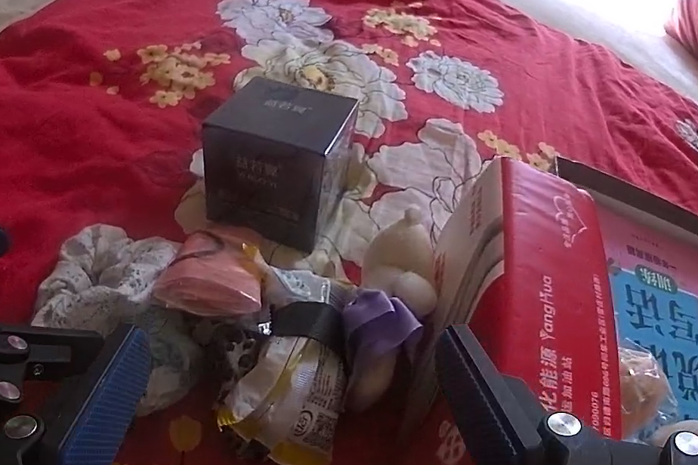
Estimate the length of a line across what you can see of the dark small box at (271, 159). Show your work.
Real size ~ 9.4 cm
Endpoints: (256, 231), (288, 85)
Apparent size = sqrt((288 - 256)**2 + (231 - 85)**2) = 149 px
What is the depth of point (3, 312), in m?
0.220
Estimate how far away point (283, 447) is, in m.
0.179
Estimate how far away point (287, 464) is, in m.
0.179
